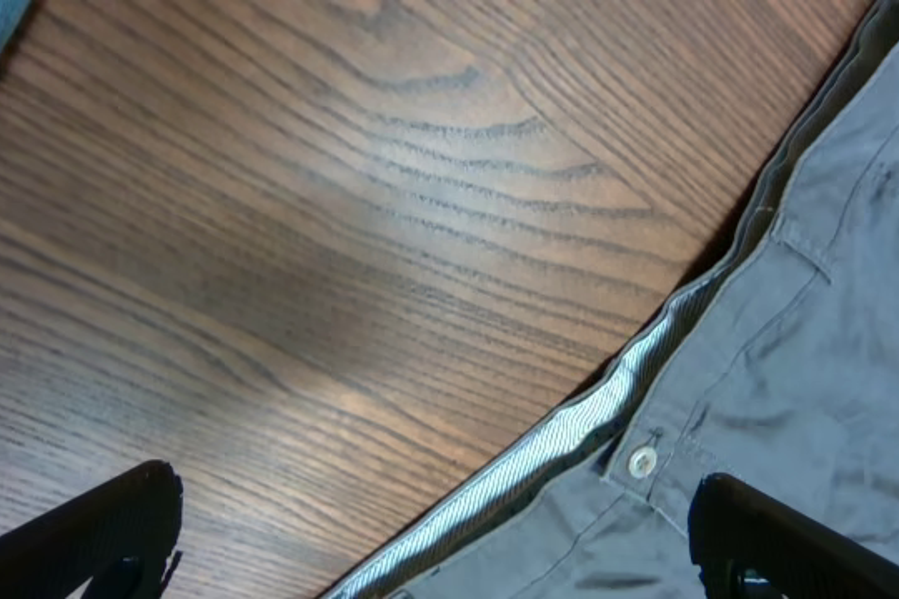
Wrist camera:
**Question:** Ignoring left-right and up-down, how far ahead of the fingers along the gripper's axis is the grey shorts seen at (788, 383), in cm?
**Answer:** 15.4 centimeters.

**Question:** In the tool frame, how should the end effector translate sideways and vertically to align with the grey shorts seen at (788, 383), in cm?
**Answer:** Right by 17.6 centimeters, down by 8.4 centimeters.

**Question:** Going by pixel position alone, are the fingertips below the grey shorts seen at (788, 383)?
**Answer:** Yes.

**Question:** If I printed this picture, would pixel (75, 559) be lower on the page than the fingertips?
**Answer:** Yes.

